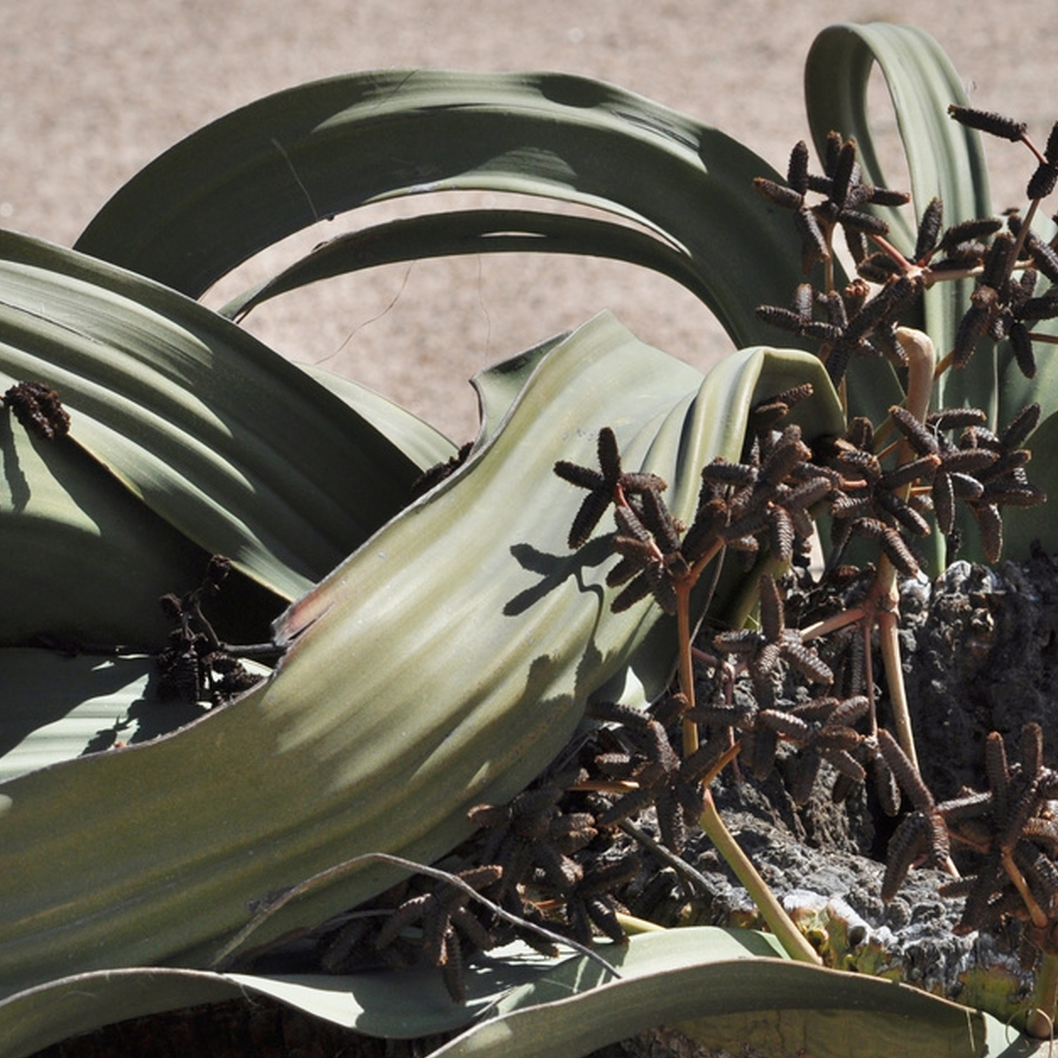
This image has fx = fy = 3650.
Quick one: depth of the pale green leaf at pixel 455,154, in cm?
approximately 156.4 centimetres
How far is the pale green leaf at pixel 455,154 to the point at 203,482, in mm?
approximately 220 millimetres
